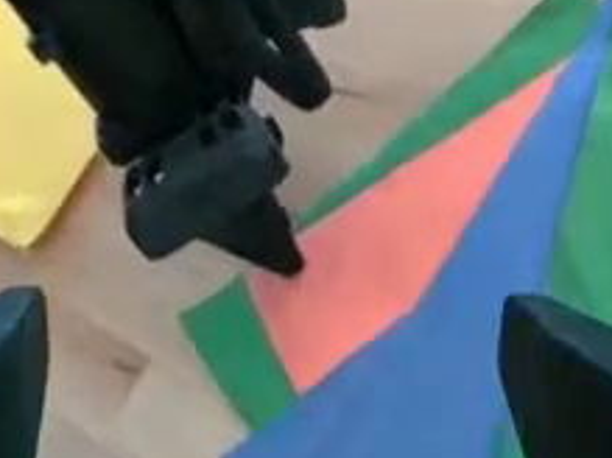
Which is at a greater distance from the camera, the spot at pixel column 535, row 361 or the spot at pixel column 493, row 448? Tell me briefly.
The spot at pixel column 493, row 448 is deeper.

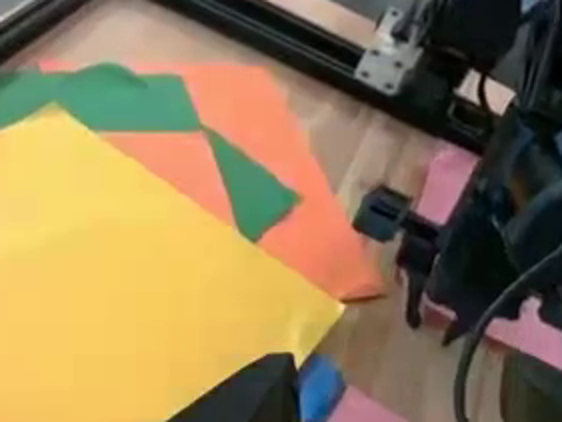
Which is at a greater distance from the camera, the large yellow sheet at column 59, row 277 or the spot at pixel column 193, row 107? Tell me briefly.
The spot at pixel column 193, row 107 is deeper.

